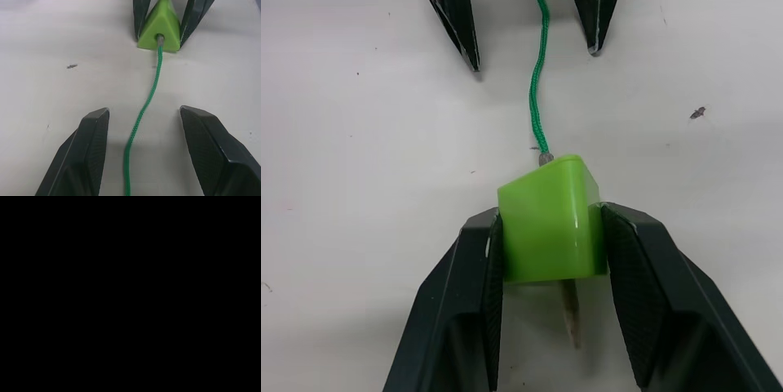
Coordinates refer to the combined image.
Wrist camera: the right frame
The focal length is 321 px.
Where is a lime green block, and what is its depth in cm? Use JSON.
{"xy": [548, 221], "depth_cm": 8.0}
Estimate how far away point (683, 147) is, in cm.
10.9
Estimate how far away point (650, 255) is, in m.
0.07
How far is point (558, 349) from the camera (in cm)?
8.6
